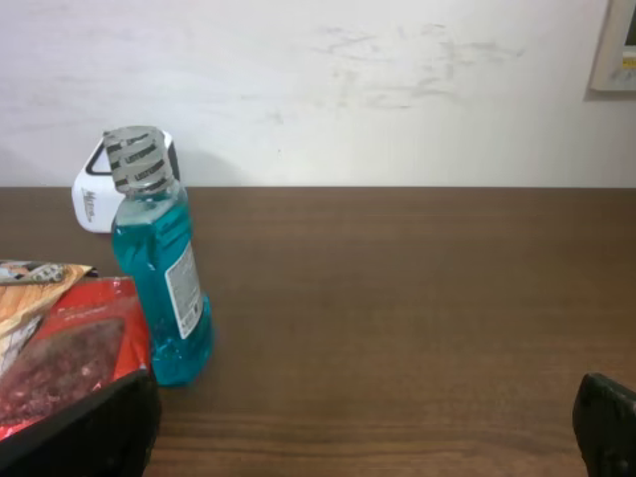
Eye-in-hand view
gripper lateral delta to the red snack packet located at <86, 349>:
left 188 millimeters
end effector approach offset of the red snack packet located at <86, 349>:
157 millimeters
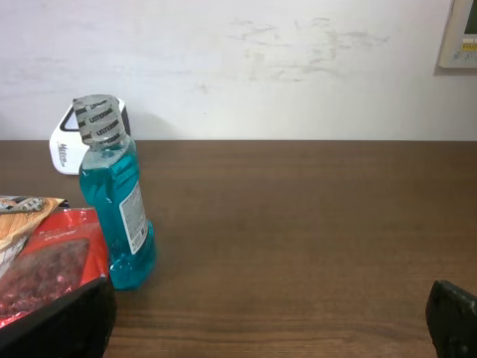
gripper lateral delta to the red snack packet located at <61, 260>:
left 189 millimeters
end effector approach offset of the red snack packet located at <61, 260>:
158 millimeters
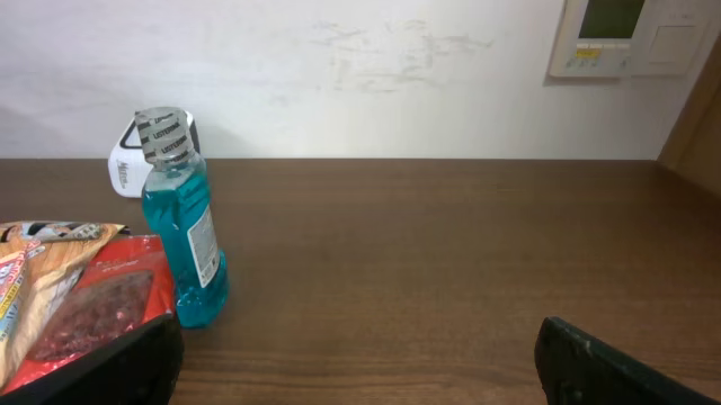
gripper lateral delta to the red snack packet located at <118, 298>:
left 188 millimeters
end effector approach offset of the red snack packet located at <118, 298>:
154 millimeters
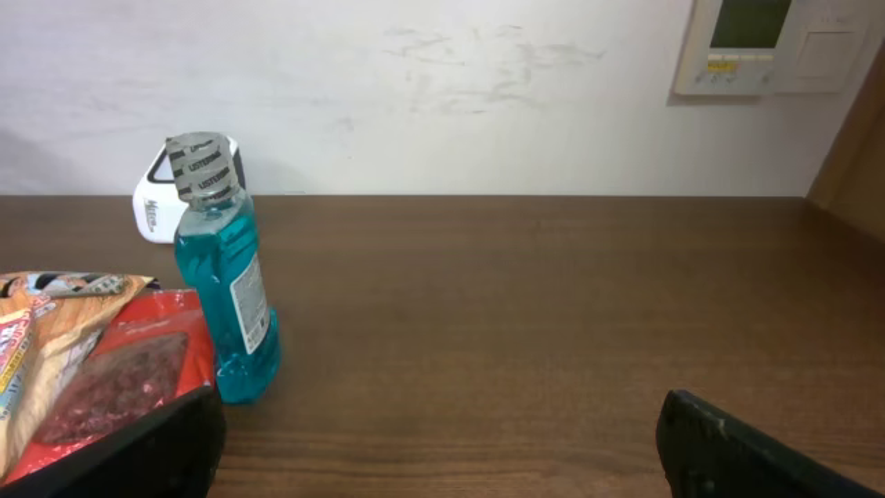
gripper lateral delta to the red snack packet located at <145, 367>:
left 189 millimeters
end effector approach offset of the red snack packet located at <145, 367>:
154 millimeters
